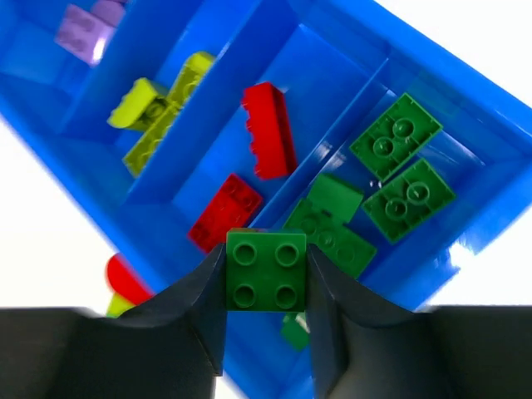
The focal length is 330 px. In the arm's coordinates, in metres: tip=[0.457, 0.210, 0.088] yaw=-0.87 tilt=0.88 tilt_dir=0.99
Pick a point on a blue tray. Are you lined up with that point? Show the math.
Blue tray: at (342, 57)
Where the gripper would land, going straight down: (265, 251)
Error right in the image ≈ 0.024 m
Error up in the image ≈ 0.121 m
Image right, in the arm's axes = (cos(yaw), sin(yaw)) = (cos(-0.87), sin(-0.87)) = (0.645, -0.764)
Image up, in the arm's axes = (-sin(yaw), cos(yaw)) = (0.764, 0.645)
Move = error right * image right + error up * image up = 0.024 * (0.645, -0.764) + 0.121 * (0.764, 0.645) = (0.108, 0.060) m
Target = tip + move = (0.457, 0.210) + (0.108, 0.060) = (0.565, 0.270) m
Distance to move = sqrt(0.108^2 + 0.060^2) = 0.124 m
Lined up (within 0.02 m)? 0.124 >= 0.02, so no
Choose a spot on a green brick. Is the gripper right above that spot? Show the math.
Green brick: at (405, 128)
Where the gripper would land, going straight down: (265, 251)
Error right in the image ≈ 0.063 m
Error up in the image ≈ 0.066 m
Image right, in the arm's axes = (cos(yaw), sin(yaw)) = (cos(-0.87), sin(-0.87)) = (0.645, -0.764)
Image up, in the arm's axes = (-sin(yaw), cos(yaw)) = (0.764, 0.645)
Move = error right * image right + error up * image up = 0.063 * (0.645, -0.764) + 0.066 * (0.764, 0.645) = (0.091, -0.006) m
Target = tip + move = (0.457, 0.210) + (0.091, -0.006) = (0.548, 0.204) m
Distance to move = sqrt(0.091^2 + (-0.006)^2) = 0.091 m
Lined up (within 0.02 m)? 0.091 >= 0.02, so no
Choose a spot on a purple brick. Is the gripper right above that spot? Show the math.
Purple brick: at (84, 35)
Where the gripper would land, going straight down: (265, 251)
Error right in the image ≈ -0.161 m
Error up in the image ≈ 0.147 m
Image right, in the arm's axes = (cos(yaw), sin(yaw)) = (cos(-0.87), sin(-0.87)) = (0.645, -0.764)
Image up, in the arm's axes = (-sin(yaw), cos(yaw)) = (0.764, 0.645)
Move = error right * image right + error up * image up = -0.161 * (0.645, -0.764) + 0.147 * (0.764, 0.645) = (0.008, 0.218) m
Target = tip + move = (0.457, 0.210) + (0.008, 0.218) = (0.465, 0.428) m
Distance to move = sqrt(0.008^2 + 0.218^2) = 0.218 m
Lined up (within 0.02 m)? 0.218 >= 0.02, so no
